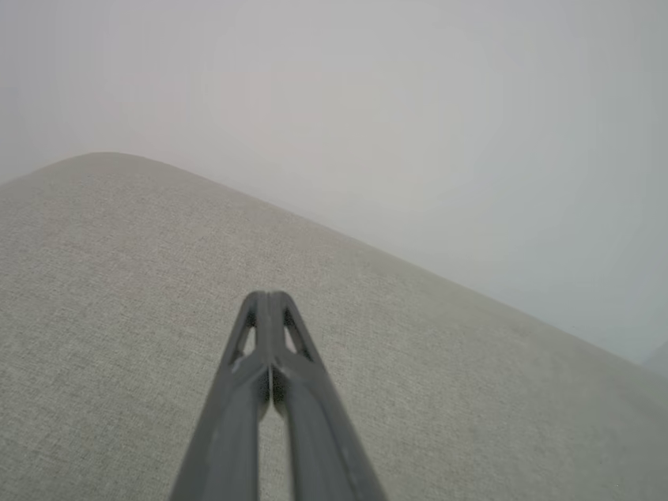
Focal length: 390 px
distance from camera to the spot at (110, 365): 21 cm
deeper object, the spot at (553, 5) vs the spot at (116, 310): The spot at (553, 5)
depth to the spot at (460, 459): 27 cm
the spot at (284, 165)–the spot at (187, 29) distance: 25 cm
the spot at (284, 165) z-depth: 64 cm
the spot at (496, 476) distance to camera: 27 cm
